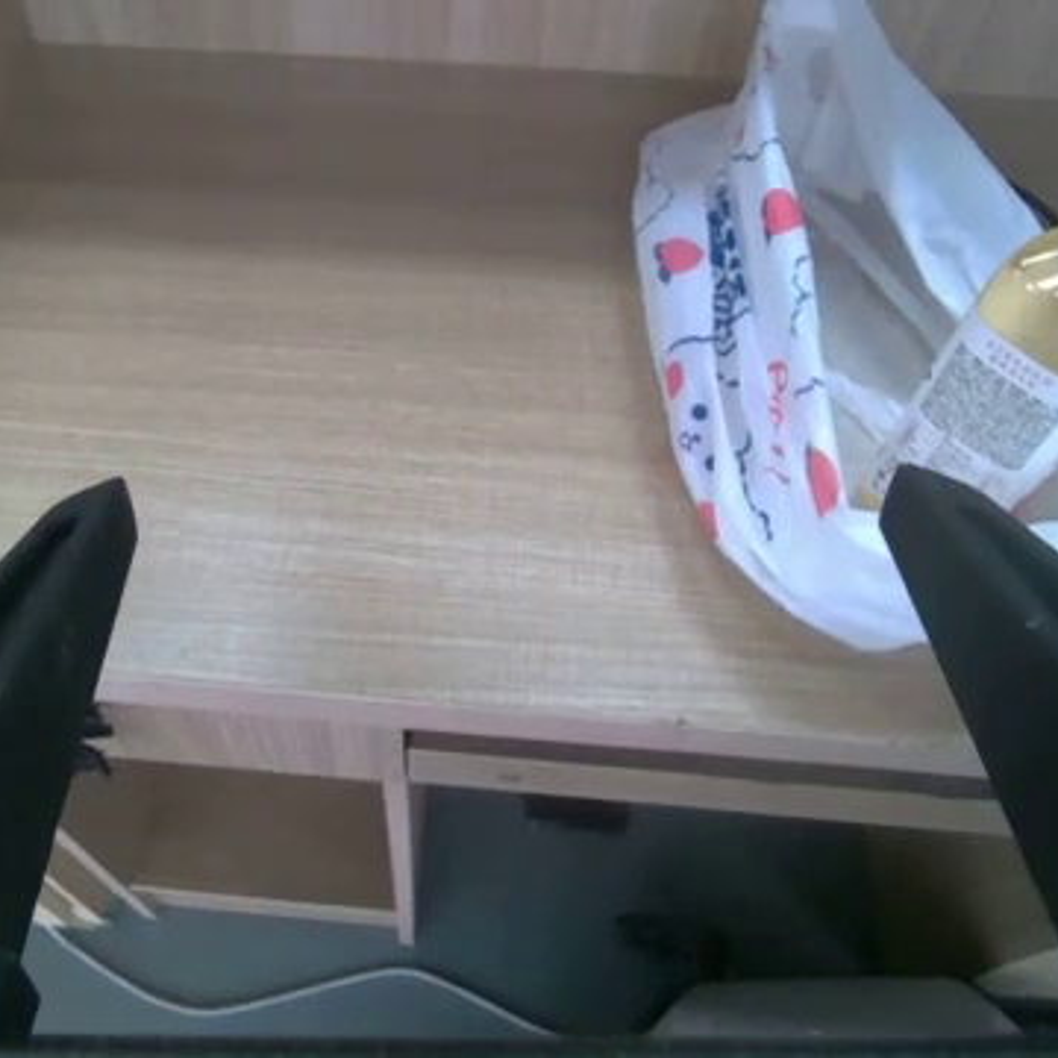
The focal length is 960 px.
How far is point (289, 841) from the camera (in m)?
0.968
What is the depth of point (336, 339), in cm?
51.7
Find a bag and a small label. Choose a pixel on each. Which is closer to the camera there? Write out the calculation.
Bag: at (836, 221), depth ≈ 53.2 cm
Small label: at (997, 421), depth ≈ 37.5 cm
Comparison: 37.5 < 53.2
Closer to the camera: small label
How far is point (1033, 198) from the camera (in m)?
0.581
